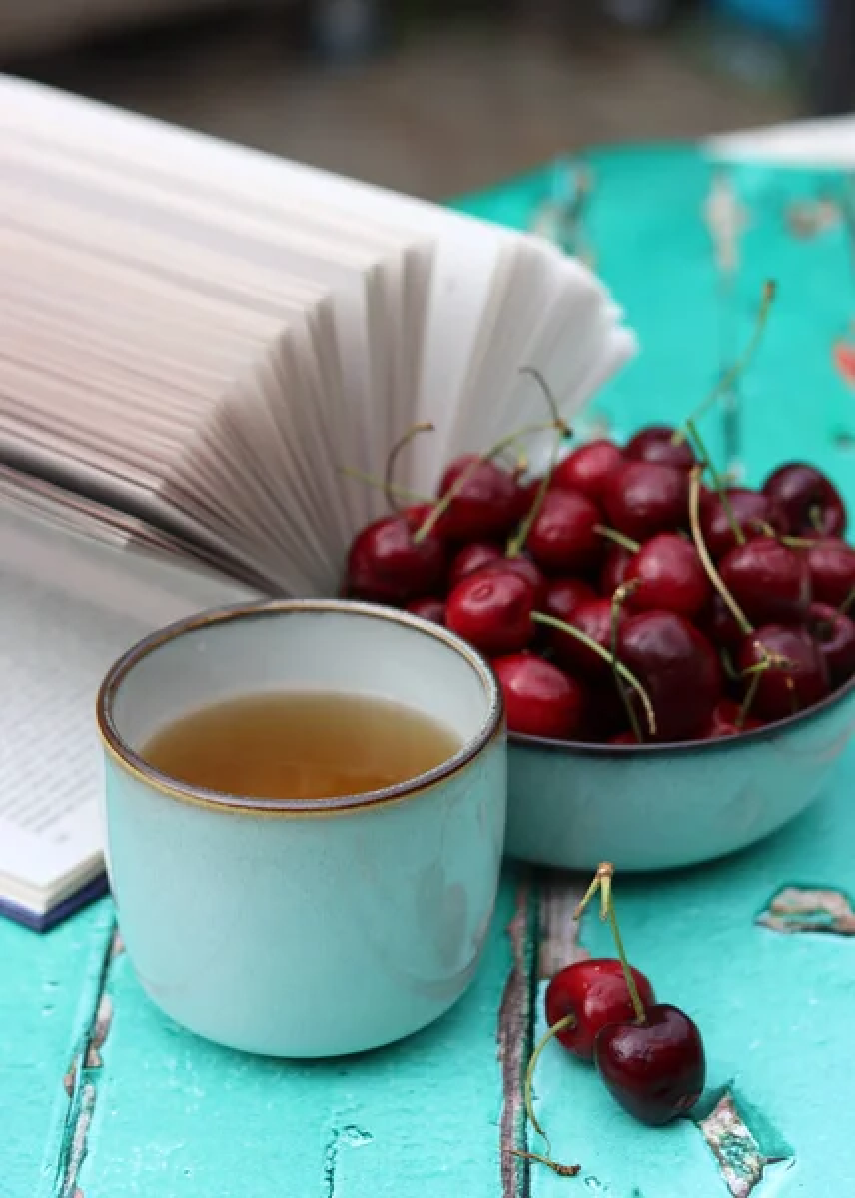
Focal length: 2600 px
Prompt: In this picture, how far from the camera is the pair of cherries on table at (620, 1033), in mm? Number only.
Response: 523

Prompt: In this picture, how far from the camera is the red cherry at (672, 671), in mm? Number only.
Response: 576

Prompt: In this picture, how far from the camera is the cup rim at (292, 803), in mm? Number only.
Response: 507

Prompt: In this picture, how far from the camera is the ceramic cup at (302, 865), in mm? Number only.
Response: 512

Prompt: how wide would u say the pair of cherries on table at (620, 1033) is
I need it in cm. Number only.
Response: 3.2

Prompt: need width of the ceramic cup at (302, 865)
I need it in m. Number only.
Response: 0.081

